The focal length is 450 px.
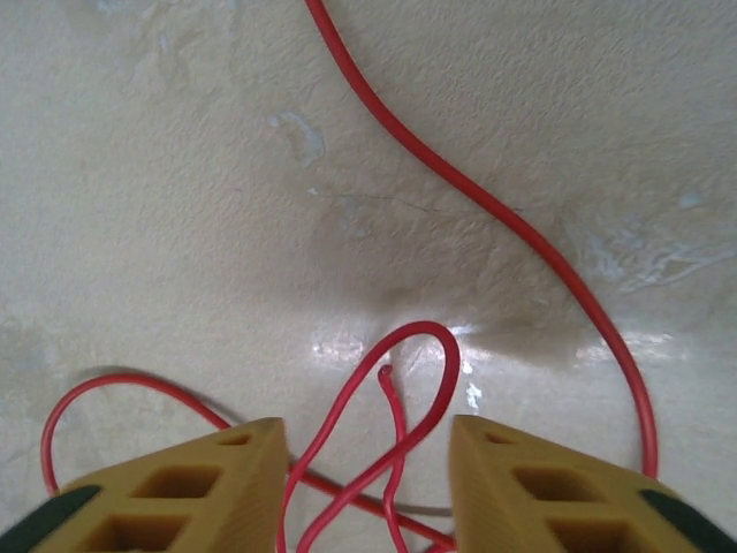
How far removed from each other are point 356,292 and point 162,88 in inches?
2.77

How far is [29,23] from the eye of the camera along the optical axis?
0.384 feet

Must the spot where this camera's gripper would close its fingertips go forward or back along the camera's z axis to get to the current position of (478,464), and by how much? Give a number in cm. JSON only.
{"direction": "back", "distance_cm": 2.1}

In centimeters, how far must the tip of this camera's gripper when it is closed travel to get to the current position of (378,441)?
4.0

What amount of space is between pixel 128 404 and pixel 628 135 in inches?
6.58

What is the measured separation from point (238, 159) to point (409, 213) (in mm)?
45

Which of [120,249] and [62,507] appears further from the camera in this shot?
[120,249]

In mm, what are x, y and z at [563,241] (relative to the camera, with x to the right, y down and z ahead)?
(43, -7, 98)

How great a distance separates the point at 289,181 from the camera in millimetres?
111

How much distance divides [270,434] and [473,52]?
0.084 metres

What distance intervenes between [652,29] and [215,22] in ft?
0.295

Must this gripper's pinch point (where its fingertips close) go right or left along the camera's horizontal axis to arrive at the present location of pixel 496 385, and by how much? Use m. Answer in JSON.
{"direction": "right", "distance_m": 0.032}

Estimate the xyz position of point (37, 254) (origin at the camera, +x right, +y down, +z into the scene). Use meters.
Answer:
(-0.106, -0.006, 0.145)

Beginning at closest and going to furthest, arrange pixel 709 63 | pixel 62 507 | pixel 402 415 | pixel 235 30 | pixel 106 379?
1. pixel 62 507
2. pixel 709 63
3. pixel 235 30
4. pixel 402 415
5. pixel 106 379

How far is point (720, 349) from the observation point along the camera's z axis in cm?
9.7

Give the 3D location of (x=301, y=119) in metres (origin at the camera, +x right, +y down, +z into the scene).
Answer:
(-0.015, -0.036, 0.105)

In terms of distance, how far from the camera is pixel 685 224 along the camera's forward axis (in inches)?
3.56

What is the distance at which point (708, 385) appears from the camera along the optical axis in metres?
0.100

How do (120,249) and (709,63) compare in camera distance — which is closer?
(709,63)

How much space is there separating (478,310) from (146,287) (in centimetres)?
9.7

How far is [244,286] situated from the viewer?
126mm

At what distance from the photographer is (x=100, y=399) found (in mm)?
160

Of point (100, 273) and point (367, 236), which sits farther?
point (100, 273)

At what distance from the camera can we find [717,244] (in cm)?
9.0

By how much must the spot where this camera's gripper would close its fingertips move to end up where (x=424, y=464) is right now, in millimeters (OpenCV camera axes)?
(16, 21, 36)

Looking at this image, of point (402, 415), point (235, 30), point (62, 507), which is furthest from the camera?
point (402, 415)

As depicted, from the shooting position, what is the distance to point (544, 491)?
0.074m
